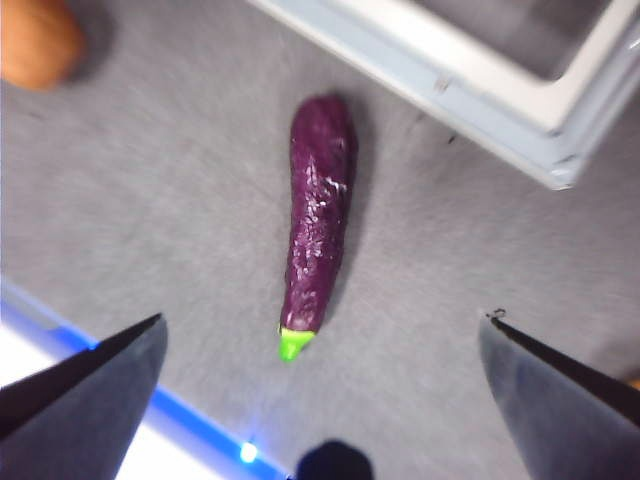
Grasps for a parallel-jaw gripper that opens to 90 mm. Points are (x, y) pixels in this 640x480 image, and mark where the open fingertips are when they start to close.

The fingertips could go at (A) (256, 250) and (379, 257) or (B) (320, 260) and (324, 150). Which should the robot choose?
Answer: A

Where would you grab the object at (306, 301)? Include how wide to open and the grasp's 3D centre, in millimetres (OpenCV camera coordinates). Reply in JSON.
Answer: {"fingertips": [[279, 230], [363, 237]], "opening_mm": 55, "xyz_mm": [-5, -3, 291]}

